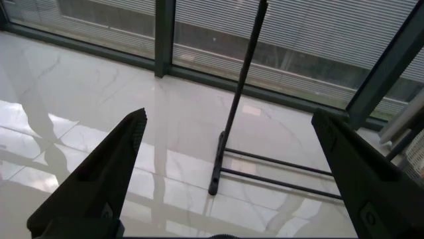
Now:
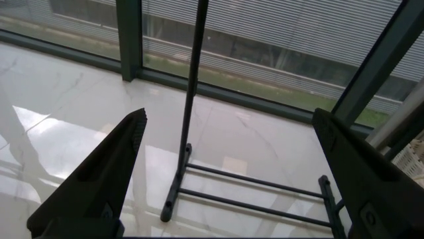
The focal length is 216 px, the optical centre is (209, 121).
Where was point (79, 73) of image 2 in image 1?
[114, 70]
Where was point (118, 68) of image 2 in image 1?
[151, 65]
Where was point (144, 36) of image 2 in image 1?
[174, 38]
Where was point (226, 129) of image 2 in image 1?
[253, 120]
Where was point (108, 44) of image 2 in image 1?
[139, 45]
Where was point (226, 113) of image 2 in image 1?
[251, 106]
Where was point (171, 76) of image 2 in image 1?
[199, 73]
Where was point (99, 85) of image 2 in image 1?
[135, 80]
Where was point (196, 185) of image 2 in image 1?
[234, 166]
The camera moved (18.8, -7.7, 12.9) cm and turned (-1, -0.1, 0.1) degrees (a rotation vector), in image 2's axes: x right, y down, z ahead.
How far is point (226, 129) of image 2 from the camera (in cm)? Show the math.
Match in image 1: (253, 120)
Lens distortion: small
Without the rotation = (253, 120) rotated by (1, 0.1, -0.1) degrees = (253, 116)
Parallax in x = 253 − 226 = 27 px
Pixels from centre = 253 − 209 = 44 px
Depth = (focal length × move right − pixels from centre × move ahead) / parallax = (216 × 18.8 − 44 × 12.9) / 27 = (4060.8 − 567.6) / 27 = 3493.2 / 27 = 129.4 cm
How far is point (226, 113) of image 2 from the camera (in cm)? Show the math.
Match in image 1: (251, 106)
Lens distortion: small
Without the rotation = (251, 106) rotated by (1, 0.1, -0.1) degrees = (251, 102)
Parallax in x = 251 − 226 = 25 px
Pixels from centre = 251 − 209 = 42 px
Depth = (focal length × move right − pixels from centre × move ahead) / parallax = (216 × 18.8 − 42 × 12.9) / 25 = (4060.8 − 541.8) / 25 = 3519 / 25 = 140.8 cm
